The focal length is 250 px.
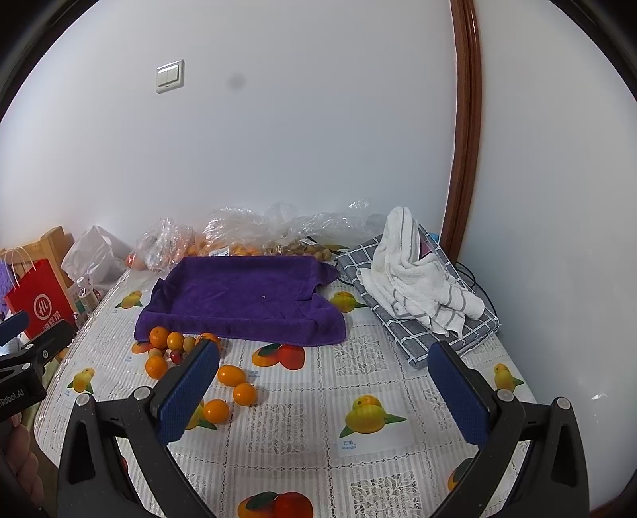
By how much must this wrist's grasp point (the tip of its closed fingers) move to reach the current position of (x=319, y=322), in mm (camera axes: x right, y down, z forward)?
(-8, 44, 253)

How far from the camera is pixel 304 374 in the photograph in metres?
0.336

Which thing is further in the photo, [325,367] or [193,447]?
[325,367]

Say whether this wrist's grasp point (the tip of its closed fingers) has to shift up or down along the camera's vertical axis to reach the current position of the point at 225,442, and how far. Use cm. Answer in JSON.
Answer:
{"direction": "down", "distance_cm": 17.7}

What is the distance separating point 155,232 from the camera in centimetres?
54.4

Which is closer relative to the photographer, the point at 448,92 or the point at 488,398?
the point at 488,398

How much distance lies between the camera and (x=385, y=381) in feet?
1.057

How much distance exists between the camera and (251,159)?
1.819ft

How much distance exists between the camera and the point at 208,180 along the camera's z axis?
57.1 cm

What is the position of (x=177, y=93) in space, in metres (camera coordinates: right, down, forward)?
(-0.384, -0.467, 0.432)

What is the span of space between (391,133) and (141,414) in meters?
0.669

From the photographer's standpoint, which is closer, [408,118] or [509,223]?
[509,223]

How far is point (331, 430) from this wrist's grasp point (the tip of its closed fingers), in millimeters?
208

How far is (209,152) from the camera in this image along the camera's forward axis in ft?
1.745

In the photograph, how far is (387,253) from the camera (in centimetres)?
46.1

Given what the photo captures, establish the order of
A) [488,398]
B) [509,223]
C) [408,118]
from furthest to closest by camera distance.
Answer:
[408,118]
[509,223]
[488,398]

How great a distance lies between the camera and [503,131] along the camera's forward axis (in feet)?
1.294

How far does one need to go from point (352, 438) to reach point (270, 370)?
157 millimetres

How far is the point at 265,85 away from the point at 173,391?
24.88 inches

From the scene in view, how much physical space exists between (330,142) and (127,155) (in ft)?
1.994

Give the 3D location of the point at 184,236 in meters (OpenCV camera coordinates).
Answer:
(-0.367, -0.091, 0.570)

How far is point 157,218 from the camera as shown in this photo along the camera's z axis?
612mm

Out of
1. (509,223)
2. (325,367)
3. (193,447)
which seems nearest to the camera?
(193,447)

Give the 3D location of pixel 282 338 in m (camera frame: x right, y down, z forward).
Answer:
(-0.067, 0.108, 0.381)

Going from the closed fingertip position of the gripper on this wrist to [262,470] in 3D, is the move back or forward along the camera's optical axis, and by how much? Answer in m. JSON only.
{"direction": "forward", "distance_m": 0.078}

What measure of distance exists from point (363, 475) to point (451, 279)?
38.5 cm

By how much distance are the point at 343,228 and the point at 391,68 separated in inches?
17.42
